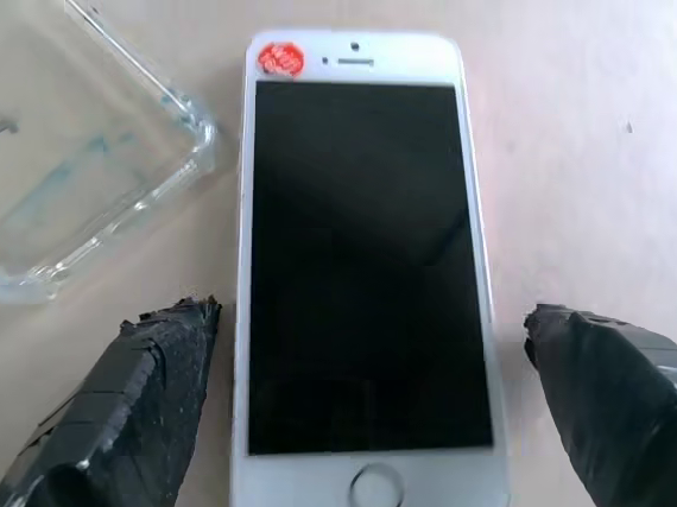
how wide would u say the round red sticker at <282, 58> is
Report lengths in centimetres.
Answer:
1.1 centimetres
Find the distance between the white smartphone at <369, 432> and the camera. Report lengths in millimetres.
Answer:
88 millimetres
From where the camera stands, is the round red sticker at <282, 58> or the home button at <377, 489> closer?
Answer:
the home button
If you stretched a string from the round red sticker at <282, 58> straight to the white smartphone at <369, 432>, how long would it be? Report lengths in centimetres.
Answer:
8.7 centimetres
